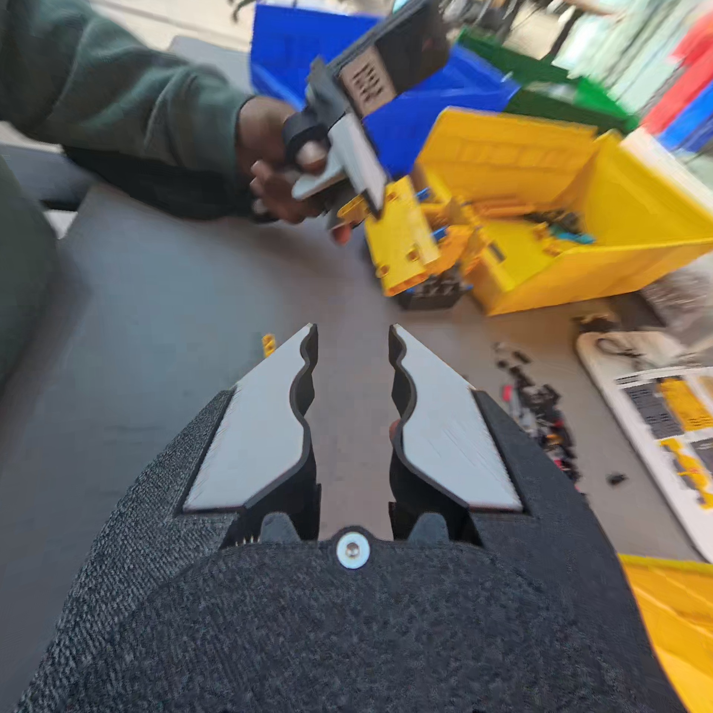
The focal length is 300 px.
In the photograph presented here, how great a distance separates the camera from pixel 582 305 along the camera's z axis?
0.368 m

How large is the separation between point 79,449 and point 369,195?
227mm

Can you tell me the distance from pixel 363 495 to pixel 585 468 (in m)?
0.195

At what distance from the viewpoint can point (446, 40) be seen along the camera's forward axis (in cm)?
21.6

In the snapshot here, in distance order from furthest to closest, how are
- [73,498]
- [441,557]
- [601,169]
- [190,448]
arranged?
[601,169]
[73,498]
[190,448]
[441,557]

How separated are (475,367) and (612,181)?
1.220 ft

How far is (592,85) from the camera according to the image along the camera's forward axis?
0.581 metres

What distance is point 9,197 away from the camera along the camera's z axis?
182mm

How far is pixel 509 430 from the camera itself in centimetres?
8.0

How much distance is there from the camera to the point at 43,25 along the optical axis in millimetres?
231

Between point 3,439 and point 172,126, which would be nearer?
point 3,439

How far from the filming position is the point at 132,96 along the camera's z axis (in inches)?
9.98

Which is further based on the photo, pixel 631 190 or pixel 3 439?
pixel 631 190

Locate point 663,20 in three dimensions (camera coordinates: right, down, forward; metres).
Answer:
(3.472, -3.790, 3.379)

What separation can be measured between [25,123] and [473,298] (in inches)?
17.66

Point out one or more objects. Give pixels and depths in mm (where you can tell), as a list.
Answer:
- blue bin (308, 50)
- yellow brick assembly (405, 239): 156 mm
- yellow beam (353, 210): 192 mm
- grey table (193, 308): 242 mm
- instruction booklet (655, 416): 289 mm
- yellow bin (578, 216): 428 mm

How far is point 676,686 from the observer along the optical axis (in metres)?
0.186

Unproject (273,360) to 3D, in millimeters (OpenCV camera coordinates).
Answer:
(-30, 2, 107)
